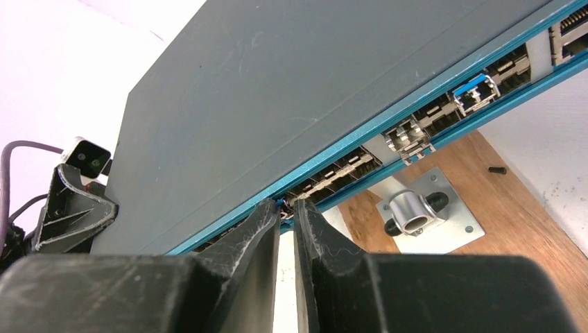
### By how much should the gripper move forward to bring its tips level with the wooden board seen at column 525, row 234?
68 mm.

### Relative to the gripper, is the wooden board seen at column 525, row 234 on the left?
No.

